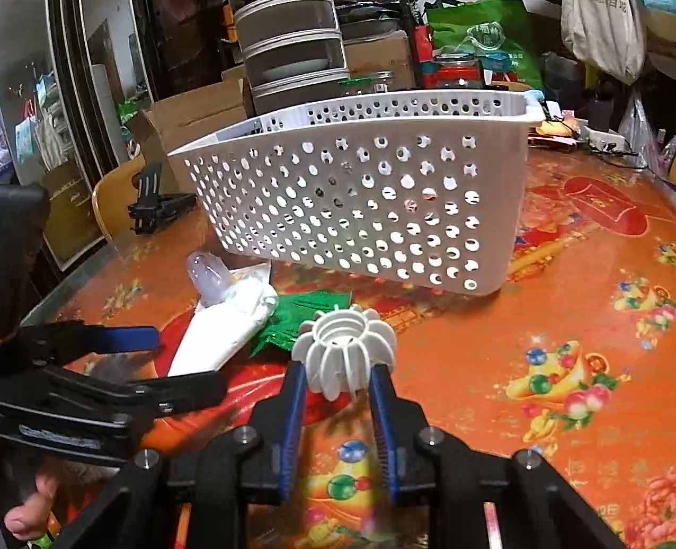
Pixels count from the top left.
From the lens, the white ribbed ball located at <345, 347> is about 12 cm away.
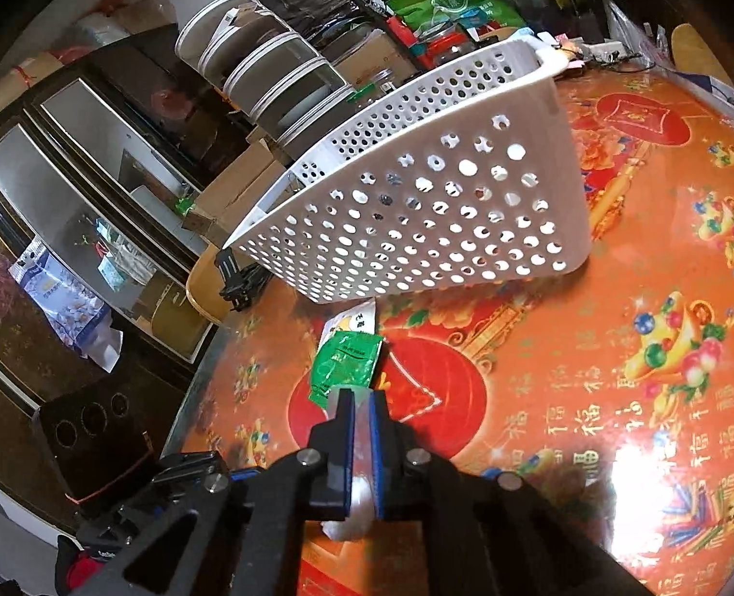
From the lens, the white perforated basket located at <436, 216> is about 14 cm away.
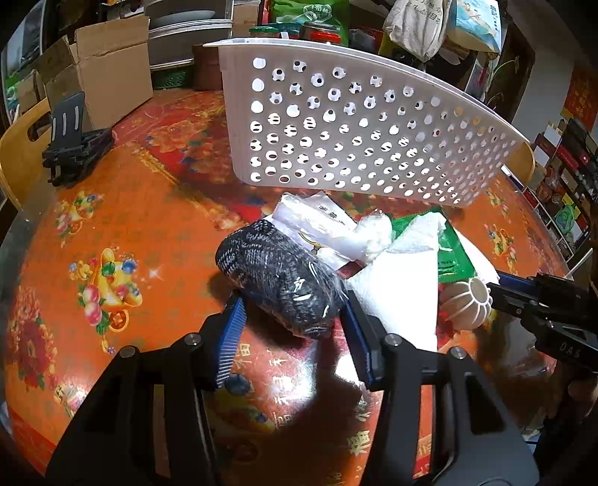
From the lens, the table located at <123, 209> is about 17 cm away.
